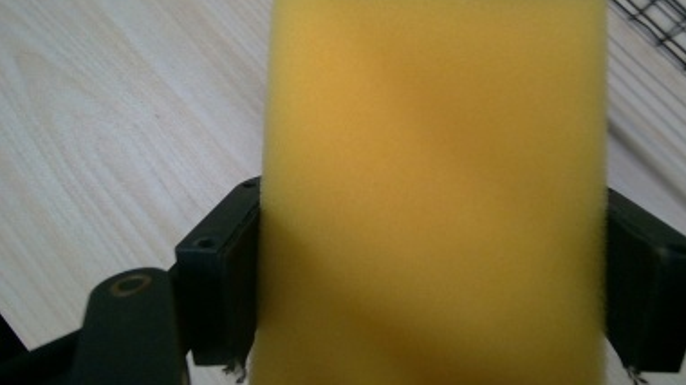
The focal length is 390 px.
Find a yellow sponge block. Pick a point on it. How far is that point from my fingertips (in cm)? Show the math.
Where the fingertips would meet: at (411, 190), depth ≈ 11.2 cm
Yellow sponge block: at (437, 196), depth ≈ 7.4 cm
Ahead = object depth - fingertip depth = 7.4 - 11.2 = -3.8 cm
Right of the fingertips ≈ 0.2 cm
Down from the fingertips ≈ -0.1 cm
Straight-line distance = √(ahead² + right² + down²) = √((-3.8)² + 0.2² + (-0.1)²) = 3.8 cm
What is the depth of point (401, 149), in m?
0.075
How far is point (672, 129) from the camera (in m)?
0.145
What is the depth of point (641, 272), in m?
0.068
